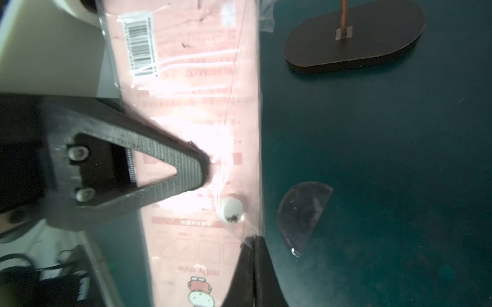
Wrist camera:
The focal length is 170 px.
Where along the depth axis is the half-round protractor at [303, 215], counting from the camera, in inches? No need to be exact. 10
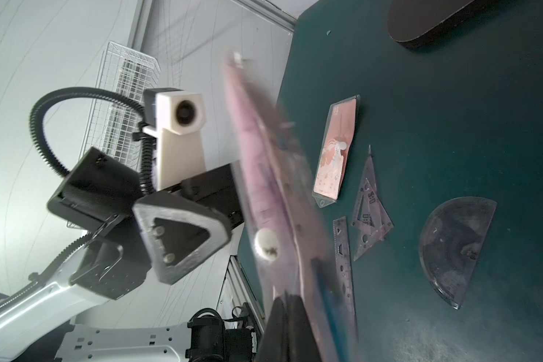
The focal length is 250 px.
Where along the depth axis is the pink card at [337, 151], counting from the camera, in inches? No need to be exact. 16
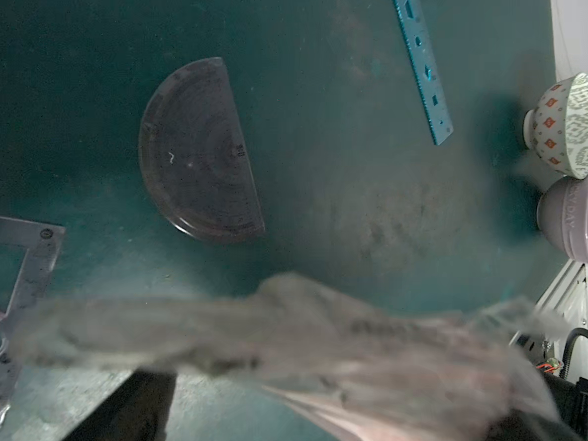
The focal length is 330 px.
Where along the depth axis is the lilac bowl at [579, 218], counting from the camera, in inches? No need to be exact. 16
